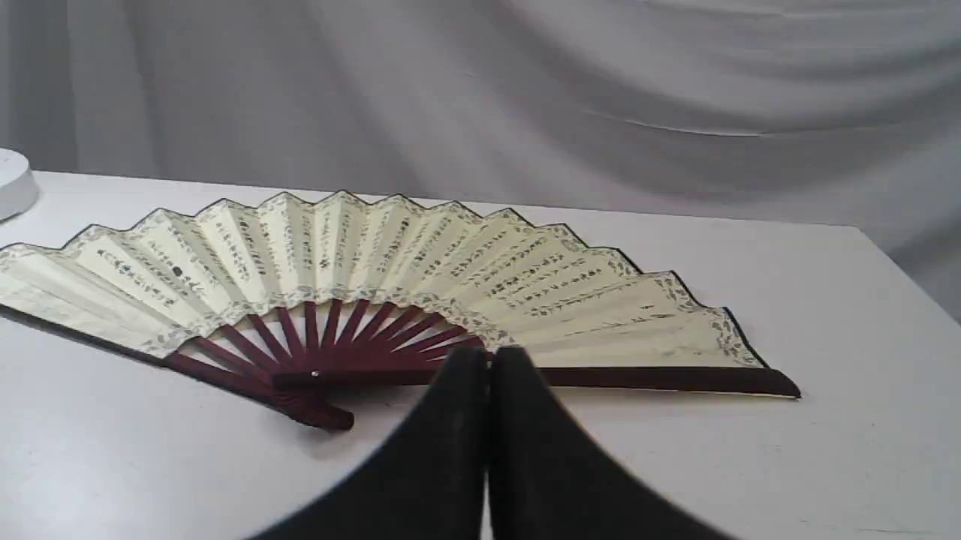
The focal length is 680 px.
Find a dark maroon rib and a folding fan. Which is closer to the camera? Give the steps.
Dark maroon rib: at (278, 351), depth ~ 45.9 cm
Folding fan: at (328, 293), depth ~ 52.3 cm
Compare the depths: 45.9 < 52.3
Closer: dark maroon rib
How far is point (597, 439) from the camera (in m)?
0.406
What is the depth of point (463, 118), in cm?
144.3
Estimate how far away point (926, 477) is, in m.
0.390
